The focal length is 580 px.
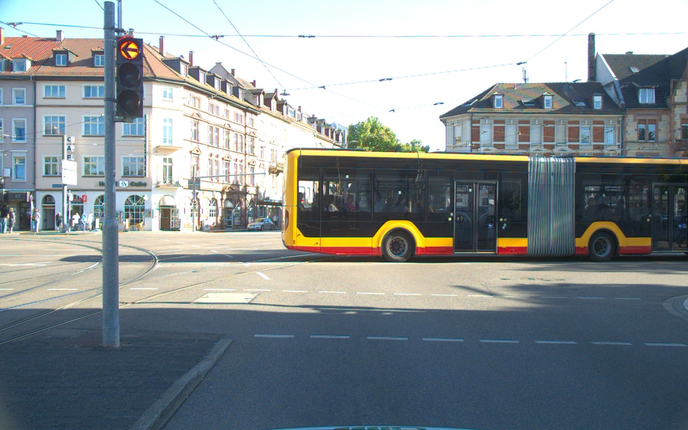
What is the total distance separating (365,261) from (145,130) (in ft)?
150

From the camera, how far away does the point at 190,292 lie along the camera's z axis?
10277mm

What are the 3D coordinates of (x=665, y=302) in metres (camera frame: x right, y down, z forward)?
(5.64, 1.55, 10.33)

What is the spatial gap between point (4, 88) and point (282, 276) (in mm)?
56100

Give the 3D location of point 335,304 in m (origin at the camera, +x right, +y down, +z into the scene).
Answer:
(-0.23, 1.43, 9.28)

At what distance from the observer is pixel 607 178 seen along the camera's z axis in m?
18.5

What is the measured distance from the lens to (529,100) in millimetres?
59336

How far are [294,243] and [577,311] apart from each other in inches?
362

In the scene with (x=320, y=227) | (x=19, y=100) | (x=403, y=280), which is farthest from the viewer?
(x=19, y=100)

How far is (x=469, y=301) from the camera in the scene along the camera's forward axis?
33.0 ft

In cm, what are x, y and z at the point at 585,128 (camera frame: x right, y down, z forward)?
(2387, -806, 5851)

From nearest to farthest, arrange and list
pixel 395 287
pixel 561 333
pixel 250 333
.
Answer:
pixel 250 333
pixel 561 333
pixel 395 287

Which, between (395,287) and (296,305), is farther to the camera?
(395,287)

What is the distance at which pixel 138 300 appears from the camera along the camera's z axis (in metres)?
9.32

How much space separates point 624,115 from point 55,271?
56.9 m

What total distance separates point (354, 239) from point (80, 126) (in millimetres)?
48946

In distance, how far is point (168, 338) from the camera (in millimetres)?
6684

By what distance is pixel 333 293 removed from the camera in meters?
10.4

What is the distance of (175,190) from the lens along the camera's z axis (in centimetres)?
5833

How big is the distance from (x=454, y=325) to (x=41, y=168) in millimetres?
58793

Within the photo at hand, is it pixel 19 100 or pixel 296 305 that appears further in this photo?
pixel 19 100

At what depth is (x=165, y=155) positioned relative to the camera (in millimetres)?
57715

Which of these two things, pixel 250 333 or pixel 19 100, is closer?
pixel 250 333
